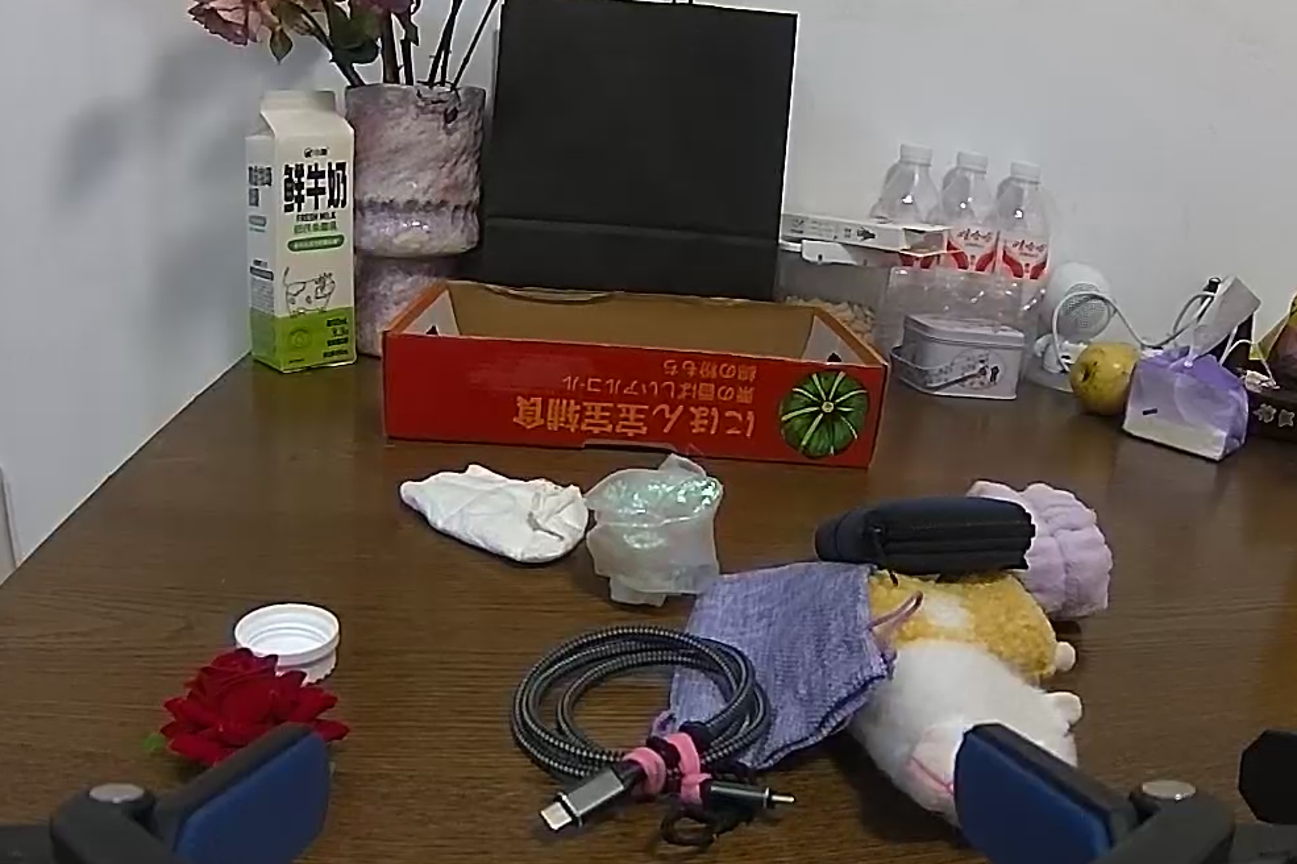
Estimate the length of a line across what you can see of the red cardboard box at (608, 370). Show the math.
Real size ~ 32.2 cm
Opposite edges: (384, 356), (884, 389)
Apparent size = sqrt((884 - 384)**2 + (389 - 356)**2) = 501 px
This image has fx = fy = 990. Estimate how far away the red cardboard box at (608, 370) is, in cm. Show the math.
Depth = focal length * real size / apparent size = 990 * 32.2 / 501 = 63.6 cm
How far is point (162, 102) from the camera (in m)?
0.841
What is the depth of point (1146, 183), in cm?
95.9
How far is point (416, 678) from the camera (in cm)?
37.0
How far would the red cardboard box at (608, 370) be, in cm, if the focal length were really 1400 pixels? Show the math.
Depth = focal length * real size / apparent size = 1400 * 32.2 / 501 = 90.0 cm
